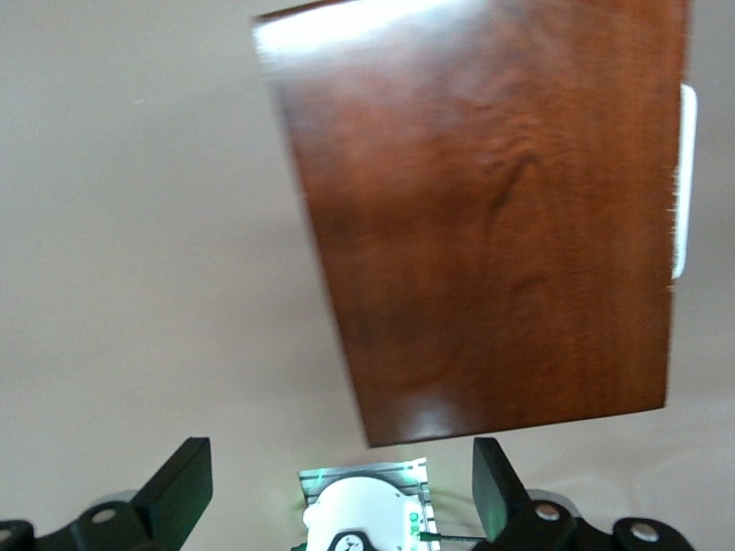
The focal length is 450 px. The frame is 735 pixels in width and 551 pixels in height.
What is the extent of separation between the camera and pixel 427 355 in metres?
0.356

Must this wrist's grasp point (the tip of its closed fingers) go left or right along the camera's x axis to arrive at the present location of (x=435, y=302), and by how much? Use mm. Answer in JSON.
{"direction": "right", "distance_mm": 59}

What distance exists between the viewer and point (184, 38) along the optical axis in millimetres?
463

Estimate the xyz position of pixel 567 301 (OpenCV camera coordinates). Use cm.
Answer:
(14.8, 1.6, 33.4)

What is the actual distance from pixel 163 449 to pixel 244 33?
588 millimetres

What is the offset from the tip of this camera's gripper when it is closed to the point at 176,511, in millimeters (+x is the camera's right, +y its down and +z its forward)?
(-45, 3, -39)

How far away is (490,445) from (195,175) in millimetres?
482

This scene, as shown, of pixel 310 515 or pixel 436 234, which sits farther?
pixel 310 515

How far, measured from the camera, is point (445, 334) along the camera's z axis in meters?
0.348

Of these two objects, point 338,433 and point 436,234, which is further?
point 338,433

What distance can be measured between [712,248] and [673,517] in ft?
1.468

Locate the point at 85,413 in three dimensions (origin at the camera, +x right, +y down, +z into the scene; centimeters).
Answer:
(-42.4, 19.8, 65.5)

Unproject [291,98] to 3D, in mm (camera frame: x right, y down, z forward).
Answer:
(-52, -118, 286)

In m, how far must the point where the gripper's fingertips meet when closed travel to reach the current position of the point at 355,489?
0.545

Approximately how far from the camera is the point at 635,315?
0.336 metres

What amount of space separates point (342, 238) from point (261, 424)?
0.433 meters

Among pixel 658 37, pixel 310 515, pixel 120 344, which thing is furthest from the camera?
pixel 310 515

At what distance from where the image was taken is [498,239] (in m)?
0.317

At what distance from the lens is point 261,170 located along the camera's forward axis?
0.513 meters

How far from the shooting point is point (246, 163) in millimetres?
511

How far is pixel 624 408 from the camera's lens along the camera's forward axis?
36.9cm

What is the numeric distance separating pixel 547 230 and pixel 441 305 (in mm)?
93

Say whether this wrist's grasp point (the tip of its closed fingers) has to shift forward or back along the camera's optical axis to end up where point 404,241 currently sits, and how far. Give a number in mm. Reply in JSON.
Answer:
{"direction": "forward", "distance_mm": 156}

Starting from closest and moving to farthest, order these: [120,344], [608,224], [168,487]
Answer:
[168,487] < [608,224] < [120,344]

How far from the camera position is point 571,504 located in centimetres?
69.2

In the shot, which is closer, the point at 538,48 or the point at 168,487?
the point at 168,487

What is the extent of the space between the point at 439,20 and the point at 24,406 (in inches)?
29.90
